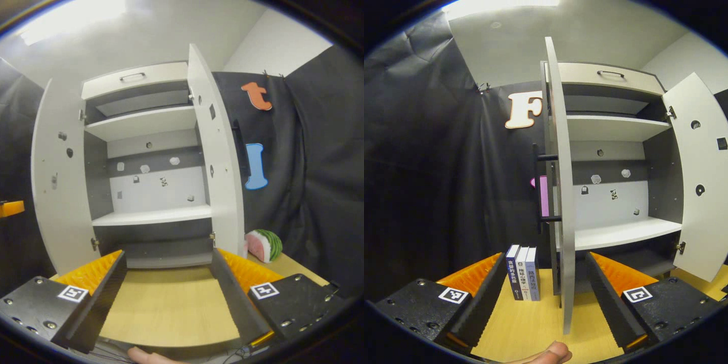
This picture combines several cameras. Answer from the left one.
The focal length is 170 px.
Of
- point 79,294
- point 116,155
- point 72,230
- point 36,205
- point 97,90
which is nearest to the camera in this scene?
point 79,294

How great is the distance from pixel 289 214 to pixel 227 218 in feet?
2.785

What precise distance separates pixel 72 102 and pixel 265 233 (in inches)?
43.03

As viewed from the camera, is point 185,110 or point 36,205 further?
point 185,110

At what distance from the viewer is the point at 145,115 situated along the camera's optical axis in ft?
1.855

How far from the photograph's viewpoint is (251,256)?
0.728m

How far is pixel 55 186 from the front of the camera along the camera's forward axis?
0.362 metres

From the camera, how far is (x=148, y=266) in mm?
547

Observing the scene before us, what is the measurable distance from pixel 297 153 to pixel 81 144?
47.02 inches

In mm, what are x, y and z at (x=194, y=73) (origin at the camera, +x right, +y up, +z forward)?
(50, 403, 421)

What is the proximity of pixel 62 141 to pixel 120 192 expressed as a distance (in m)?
0.489

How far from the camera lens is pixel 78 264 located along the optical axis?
374mm

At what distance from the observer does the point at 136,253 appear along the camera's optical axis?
2.204 feet

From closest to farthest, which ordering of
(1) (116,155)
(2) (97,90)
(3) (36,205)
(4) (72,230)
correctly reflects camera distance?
(3) (36,205)
(4) (72,230)
(2) (97,90)
(1) (116,155)

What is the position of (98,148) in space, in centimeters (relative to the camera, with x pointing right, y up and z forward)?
(-40.6, 19.2, 71.1)

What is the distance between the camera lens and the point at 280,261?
0.569 m

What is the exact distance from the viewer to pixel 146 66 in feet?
1.868

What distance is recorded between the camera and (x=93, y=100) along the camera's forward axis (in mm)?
577

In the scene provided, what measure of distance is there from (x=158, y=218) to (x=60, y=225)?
338 millimetres

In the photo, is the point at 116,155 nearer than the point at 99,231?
No

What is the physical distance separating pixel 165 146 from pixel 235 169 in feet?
1.978

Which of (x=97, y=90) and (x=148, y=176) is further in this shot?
(x=148, y=176)

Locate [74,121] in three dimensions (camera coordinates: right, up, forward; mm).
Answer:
(-395, 263, 472)
